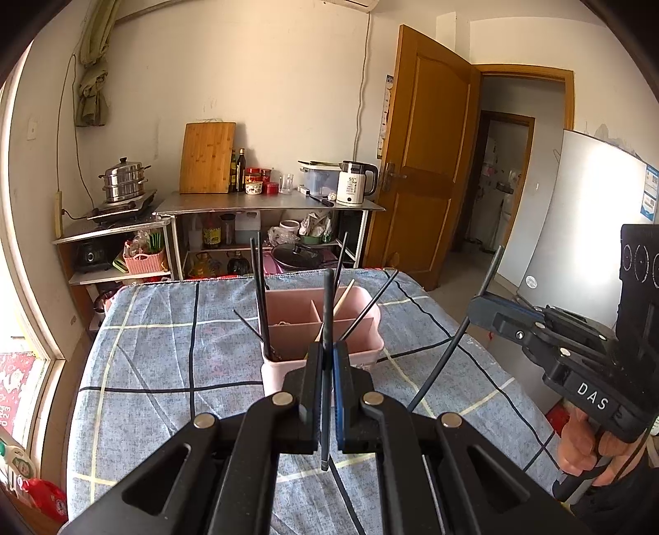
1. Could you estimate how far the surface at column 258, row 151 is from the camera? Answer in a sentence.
Relative to the camera, the surface at column 258, row 151 sits at a depth of 1362 millimeters.
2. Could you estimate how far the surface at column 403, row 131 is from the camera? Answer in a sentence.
Relative to the camera, the surface at column 403, row 131 sits at a depth of 1250 millimeters.
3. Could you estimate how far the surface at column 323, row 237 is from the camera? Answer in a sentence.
Relative to the camera, the surface at column 323, row 237 sits at a depth of 1653 millimeters.
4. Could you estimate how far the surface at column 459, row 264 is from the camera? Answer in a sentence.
Relative to the camera, the surface at column 459, row 264 sits at a depth of 2788 millimeters.
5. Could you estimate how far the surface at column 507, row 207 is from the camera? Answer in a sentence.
Relative to the camera, the surface at column 507, row 207 sits at a depth of 3097 millimeters.
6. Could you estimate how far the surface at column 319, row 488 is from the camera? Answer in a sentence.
Relative to the camera, the surface at column 319, row 488 sits at a depth of 221 millimeters.
